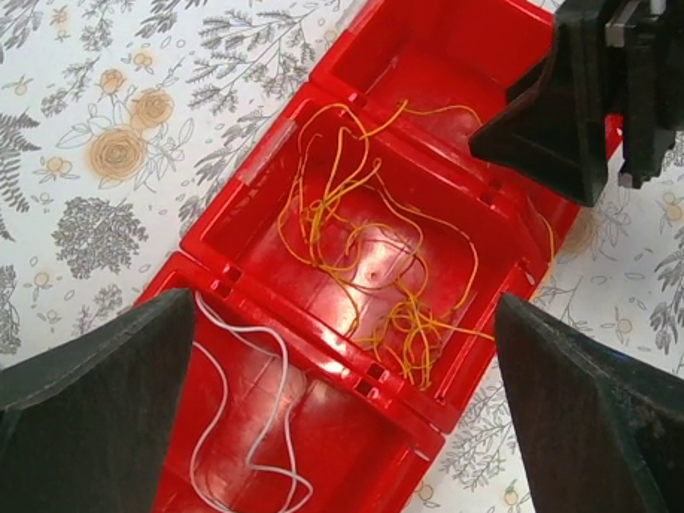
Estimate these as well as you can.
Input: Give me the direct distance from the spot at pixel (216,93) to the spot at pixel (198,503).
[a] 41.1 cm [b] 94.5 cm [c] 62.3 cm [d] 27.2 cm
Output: [d]
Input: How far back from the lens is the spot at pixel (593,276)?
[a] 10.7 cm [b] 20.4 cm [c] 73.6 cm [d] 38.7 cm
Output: [d]
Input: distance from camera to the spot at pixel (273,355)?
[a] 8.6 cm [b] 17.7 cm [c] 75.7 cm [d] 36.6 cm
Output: [d]
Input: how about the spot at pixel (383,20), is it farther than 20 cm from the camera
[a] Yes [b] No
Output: [a]
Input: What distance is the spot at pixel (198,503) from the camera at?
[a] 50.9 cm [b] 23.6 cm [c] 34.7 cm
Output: [c]
